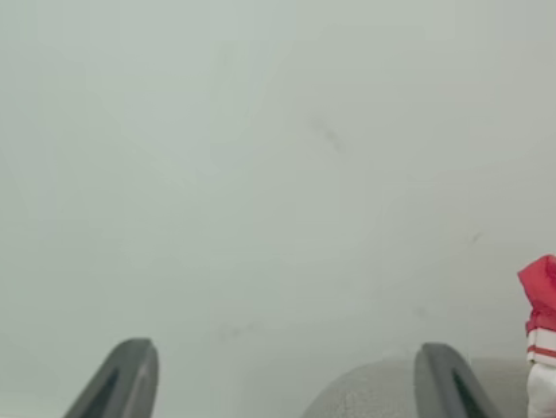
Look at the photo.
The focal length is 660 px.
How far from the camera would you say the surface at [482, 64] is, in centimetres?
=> 61.8 centimetres
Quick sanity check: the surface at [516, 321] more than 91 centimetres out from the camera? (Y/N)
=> N
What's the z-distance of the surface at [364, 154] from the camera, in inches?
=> 25.3 inches
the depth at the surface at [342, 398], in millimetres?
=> 433 millimetres
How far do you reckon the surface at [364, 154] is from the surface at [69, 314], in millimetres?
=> 348 millimetres
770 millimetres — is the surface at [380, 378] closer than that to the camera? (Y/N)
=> Y
